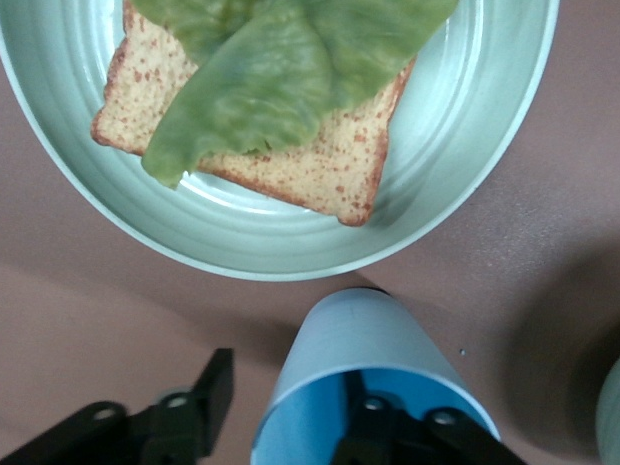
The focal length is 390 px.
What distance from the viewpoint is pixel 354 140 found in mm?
149

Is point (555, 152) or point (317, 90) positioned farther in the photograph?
point (555, 152)

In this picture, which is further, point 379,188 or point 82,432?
point 379,188

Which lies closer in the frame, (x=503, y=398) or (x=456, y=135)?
(x=456, y=135)

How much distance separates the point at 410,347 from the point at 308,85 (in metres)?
0.092

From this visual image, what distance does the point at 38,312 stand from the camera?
198mm

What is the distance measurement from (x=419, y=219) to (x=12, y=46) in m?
0.166

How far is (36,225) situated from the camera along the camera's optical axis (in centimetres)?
18.6

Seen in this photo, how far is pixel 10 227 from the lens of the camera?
0.612 feet

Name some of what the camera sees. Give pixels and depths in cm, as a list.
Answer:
- round pale green plate (287, 240): 17.1 cm

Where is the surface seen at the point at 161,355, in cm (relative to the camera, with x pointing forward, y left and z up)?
(20.3, 7.8, -6.5)

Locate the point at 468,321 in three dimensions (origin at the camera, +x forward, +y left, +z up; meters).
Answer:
(0.193, -0.079, -0.045)

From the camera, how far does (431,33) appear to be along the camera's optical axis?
0.132 m

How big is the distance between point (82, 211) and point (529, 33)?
7.96 inches

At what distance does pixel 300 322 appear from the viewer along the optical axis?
0.642 ft

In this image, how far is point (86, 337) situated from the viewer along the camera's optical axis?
7.92 inches

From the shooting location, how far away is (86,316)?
0.198m

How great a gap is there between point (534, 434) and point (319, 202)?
0.588 ft
